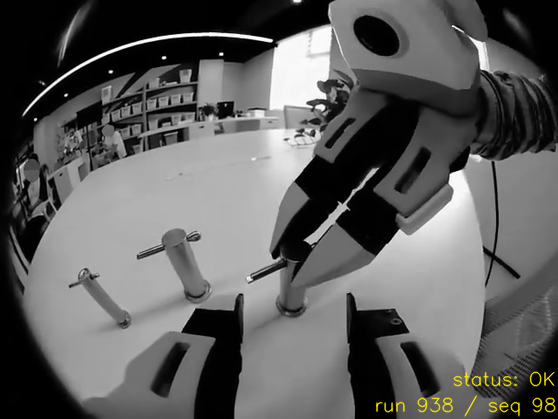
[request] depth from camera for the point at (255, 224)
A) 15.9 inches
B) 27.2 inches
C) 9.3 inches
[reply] C) 9.3 inches
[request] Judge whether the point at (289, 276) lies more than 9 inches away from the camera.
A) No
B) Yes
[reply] A) No
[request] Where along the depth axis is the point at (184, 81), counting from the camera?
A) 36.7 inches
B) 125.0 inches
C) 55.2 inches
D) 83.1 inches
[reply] B) 125.0 inches
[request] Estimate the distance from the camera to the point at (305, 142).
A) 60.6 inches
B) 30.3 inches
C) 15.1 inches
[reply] B) 30.3 inches
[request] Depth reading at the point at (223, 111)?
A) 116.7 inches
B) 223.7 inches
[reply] A) 116.7 inches
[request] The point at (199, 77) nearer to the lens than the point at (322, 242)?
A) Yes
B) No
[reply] B) No
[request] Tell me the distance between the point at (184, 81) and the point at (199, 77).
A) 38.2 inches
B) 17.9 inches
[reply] B) 17.9 inches
